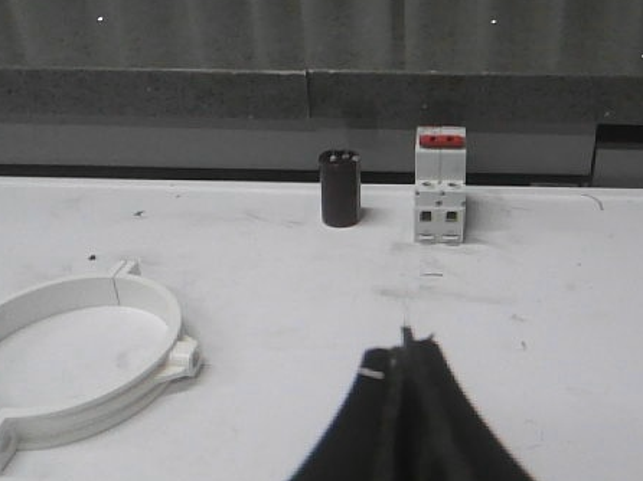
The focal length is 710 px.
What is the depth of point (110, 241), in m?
0.514
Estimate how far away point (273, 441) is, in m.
0.343
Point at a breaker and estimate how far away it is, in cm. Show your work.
Pixel: (440, 185)
Edge pixels: (416, 184), (465, 185)
Apparent span = sqrt((465 - 416)**2 + (185 - 184)**2) = 49 px
Real span ~ 3.4 cm
Depth = focal length * real span / apparent span = 710 * 3.4 / 49 = 49.3 cm
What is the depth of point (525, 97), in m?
0.554
